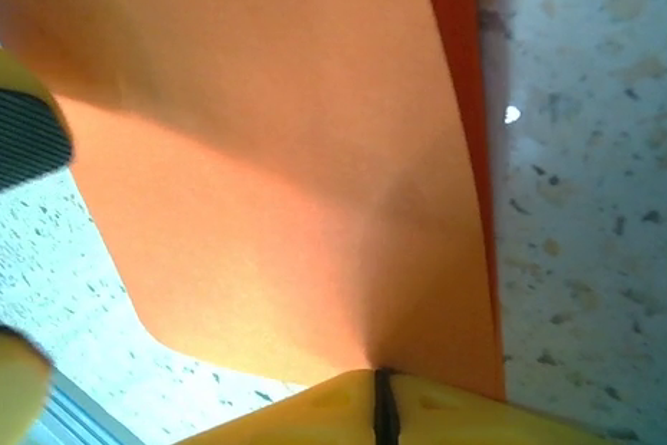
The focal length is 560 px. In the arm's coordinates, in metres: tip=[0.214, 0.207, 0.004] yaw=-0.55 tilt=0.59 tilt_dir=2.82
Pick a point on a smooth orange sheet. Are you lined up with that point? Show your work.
Smooth orange sheet: at (221, 0)
Going straight down, the gripper lands at: (391, 394)
Error right in the image ≈ -0.024 m
Error up in the image ≈ 0.062 m
Image right, in the arm's axes = (cos(yaw), sin(yaw)) = (cos(-0.55), sin(-0.55)) = (0.853, -0.523)
Image up, in the arm's axes = (-sin(yaw), cos(yaw)) = (0.523, 0.853)
Move = error right × image right + error up × image up = -0.024 × (0.853, -0.523) + 0.062 × (0.523, 0.853) = (0.012, 0.065) m
Goal = tip + move = (0.214, 0.207) + (0.012, 0.065) = (0.226, 0.272) m
Distance to move = √(0.012² + 0.065²) = 0.066 m
Lined up (within 0.02 m)? 0.066 ≥ 0.02, so no
